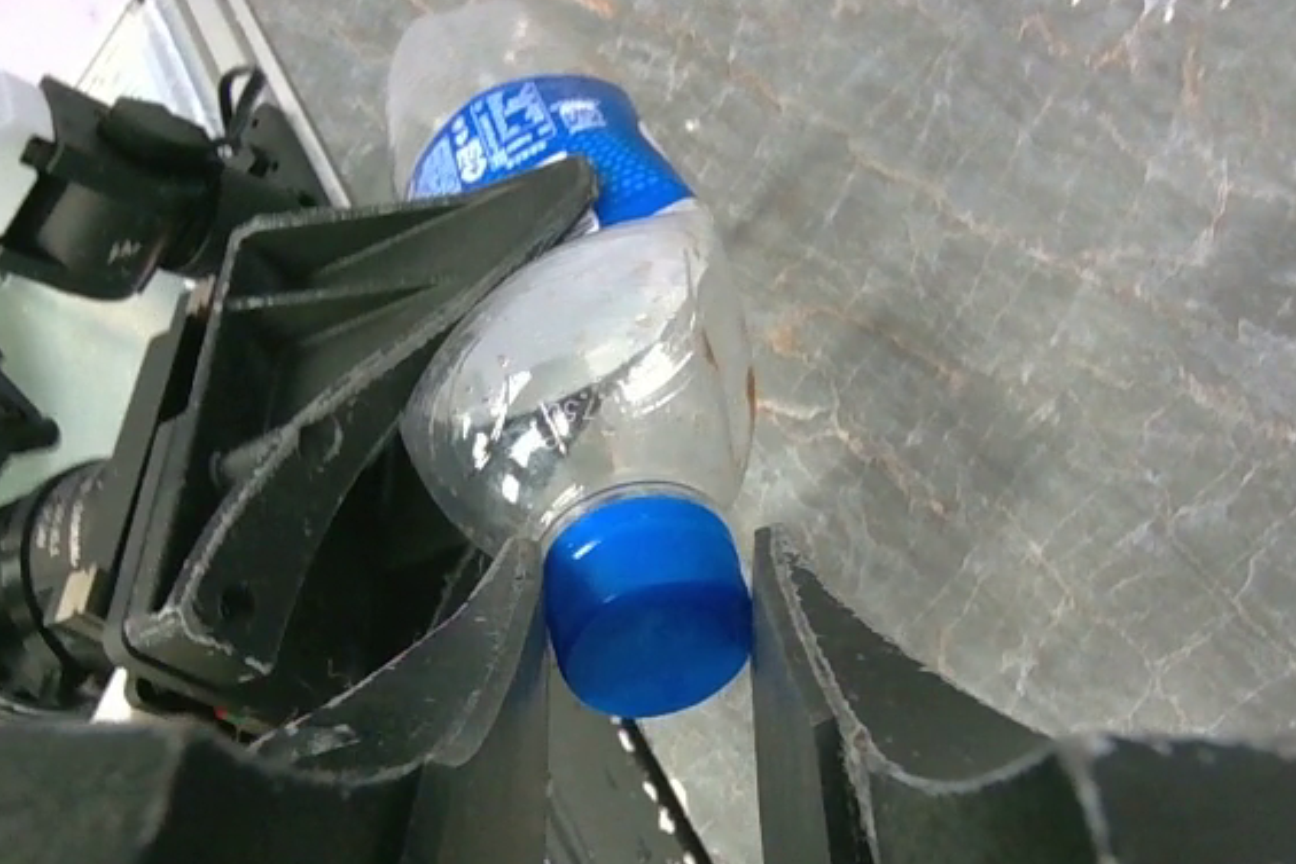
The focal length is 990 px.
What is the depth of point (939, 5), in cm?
35.9
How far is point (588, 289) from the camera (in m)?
0.17
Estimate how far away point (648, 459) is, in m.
0.15
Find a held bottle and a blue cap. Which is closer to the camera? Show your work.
Held bottle: pixel (583, 372), depth: about 16.0 cm
Blue cap: pixel (641, 594), depth: about 12.9 cm
Comparison: 12.9 < 16.0
Closer: blue cap
